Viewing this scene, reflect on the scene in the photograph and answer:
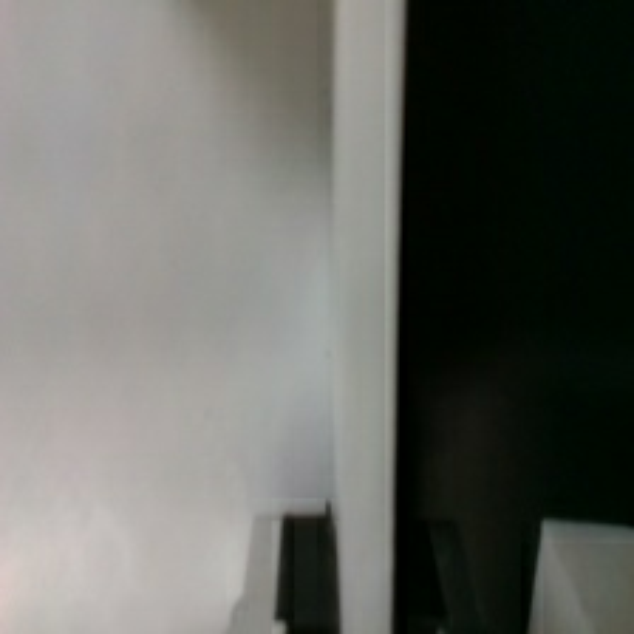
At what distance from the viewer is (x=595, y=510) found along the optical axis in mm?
93

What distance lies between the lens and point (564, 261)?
84 millimetres

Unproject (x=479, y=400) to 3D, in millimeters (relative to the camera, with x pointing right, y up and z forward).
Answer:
(31, -10, 88)

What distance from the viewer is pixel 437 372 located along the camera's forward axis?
87mm

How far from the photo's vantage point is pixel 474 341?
8.6 cm

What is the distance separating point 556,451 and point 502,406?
0.013 meters

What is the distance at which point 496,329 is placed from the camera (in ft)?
0.281

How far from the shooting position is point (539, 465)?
0.091 metres

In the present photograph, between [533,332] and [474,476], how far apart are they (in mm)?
20

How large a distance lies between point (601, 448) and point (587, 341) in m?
0.014

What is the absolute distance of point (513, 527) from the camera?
0.093 metres

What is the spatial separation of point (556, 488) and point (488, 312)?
0.027 meters

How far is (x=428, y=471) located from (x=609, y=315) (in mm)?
38

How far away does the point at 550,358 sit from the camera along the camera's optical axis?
87 millimetres

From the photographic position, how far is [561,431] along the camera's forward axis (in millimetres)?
89

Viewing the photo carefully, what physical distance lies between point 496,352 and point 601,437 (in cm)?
2.5

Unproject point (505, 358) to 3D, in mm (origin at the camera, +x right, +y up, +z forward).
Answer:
(35, -5, 87)

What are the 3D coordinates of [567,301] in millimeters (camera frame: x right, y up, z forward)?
(47, 1, 85)
